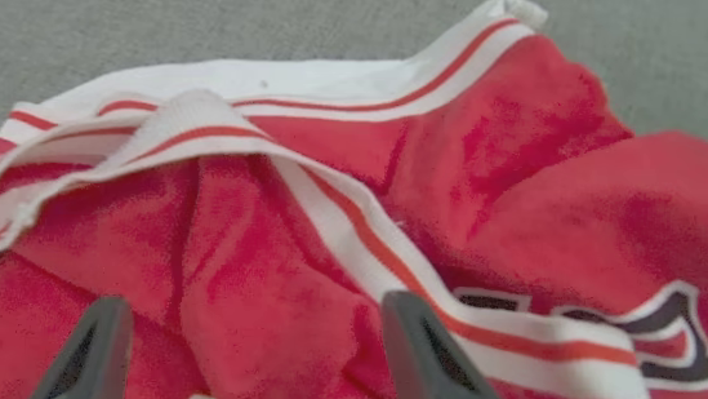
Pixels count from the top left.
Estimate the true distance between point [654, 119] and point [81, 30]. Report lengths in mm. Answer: 216
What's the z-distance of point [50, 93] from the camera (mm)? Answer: 220
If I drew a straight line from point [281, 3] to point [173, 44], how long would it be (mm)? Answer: 47
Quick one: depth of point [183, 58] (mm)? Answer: 234
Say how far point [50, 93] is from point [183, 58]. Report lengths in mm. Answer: 50
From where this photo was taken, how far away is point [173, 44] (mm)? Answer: 238
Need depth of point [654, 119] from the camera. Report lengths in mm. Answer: 248
